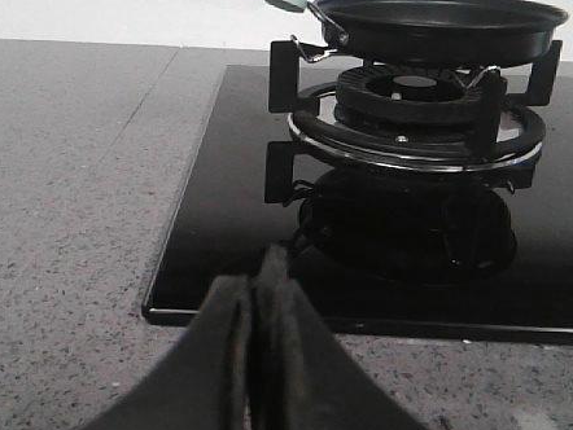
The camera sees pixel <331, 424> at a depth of 72 millimetres.
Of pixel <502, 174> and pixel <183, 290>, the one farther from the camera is pixel <502, 174>.
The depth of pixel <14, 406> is 210 millimetres.
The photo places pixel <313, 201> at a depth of 350 millimetres.
